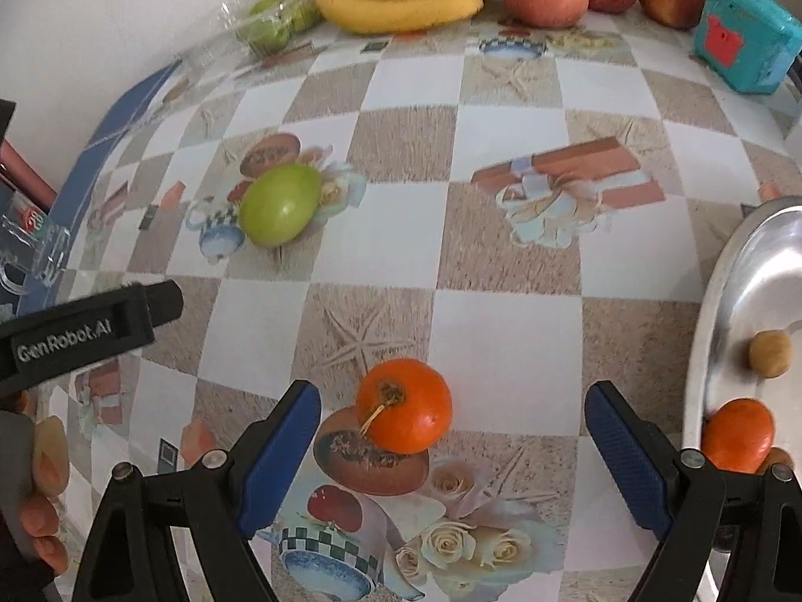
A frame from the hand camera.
If the green fruit @ [277, 207] and the round orange @ [404, 400] swapped places, would the green fruit @ [277, 207] end up farther left in the picture? Answer: No
Which side of the round orange @ [404, 400] needs a block so the green fruit @ [277, 207] can't slide sideways into it, left or right, from the camera's view? Answer: Left
